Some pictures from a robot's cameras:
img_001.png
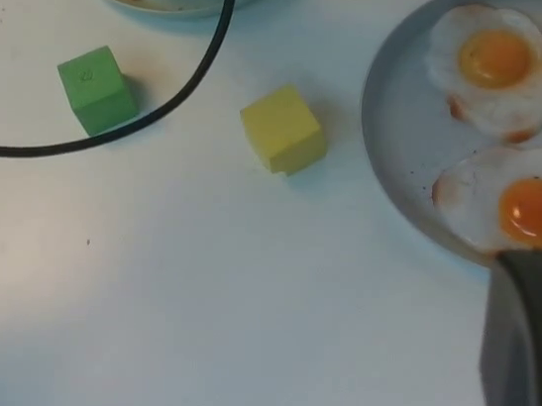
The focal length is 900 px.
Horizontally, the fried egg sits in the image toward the right.
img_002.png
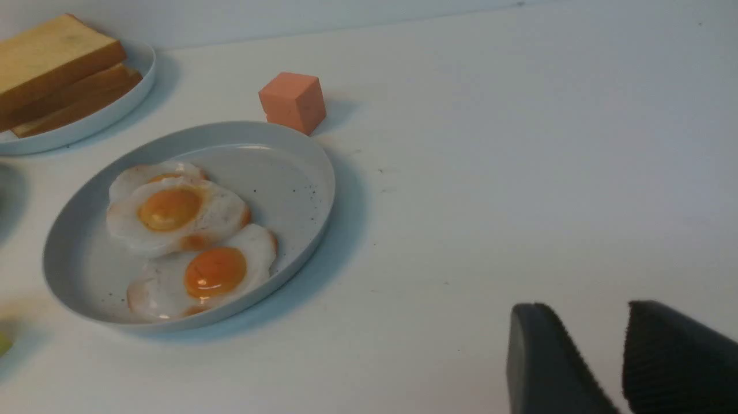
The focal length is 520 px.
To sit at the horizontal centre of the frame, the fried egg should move right.
